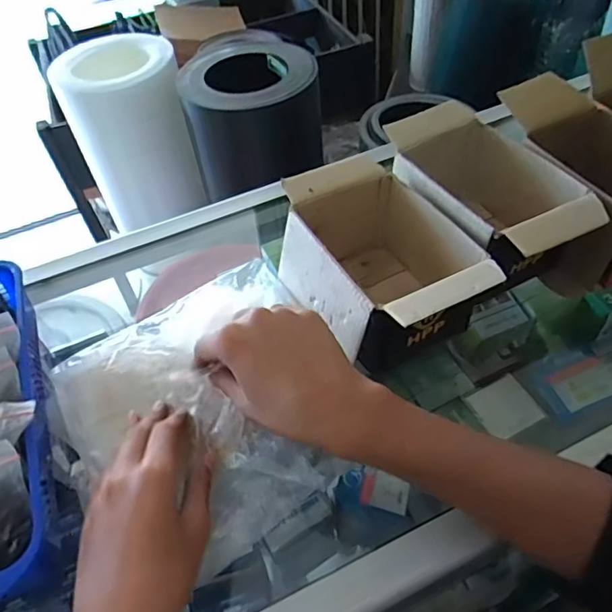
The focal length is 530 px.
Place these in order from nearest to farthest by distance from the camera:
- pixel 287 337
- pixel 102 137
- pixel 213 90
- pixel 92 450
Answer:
pixel 287 337 < pixel 92 450 < pixel 213 90 < pixel 102 137

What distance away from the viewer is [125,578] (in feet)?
0.813

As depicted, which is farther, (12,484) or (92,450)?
(92,450)

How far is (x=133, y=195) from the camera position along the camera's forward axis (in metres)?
1.090

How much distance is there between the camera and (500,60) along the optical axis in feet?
4.453

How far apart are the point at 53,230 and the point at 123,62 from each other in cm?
102.5

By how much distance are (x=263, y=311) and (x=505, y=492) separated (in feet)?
0.528

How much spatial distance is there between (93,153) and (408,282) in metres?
0.820

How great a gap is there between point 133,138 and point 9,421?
820mm

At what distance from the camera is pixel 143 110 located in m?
1.001

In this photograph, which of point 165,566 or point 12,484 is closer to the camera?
point 165,566

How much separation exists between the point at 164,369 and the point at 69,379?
0.073 meters

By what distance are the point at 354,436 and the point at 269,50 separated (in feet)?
2.775

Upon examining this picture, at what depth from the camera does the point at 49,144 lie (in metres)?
1.480

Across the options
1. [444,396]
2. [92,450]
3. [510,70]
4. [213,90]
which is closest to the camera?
[92,450]

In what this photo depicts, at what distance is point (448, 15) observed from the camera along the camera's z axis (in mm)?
1506

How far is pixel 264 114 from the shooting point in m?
0.935

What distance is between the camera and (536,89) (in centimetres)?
48.6

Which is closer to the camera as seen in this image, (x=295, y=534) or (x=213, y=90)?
(x=295, y=534)

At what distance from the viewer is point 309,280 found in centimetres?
38.8

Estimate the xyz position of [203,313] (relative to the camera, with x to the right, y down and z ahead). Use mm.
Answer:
(-81, 6, 415)

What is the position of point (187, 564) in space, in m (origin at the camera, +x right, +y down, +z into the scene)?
(-0.061, 0.134, 0.272)

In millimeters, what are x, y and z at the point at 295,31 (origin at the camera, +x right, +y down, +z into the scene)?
(-40, -1065, 2037)
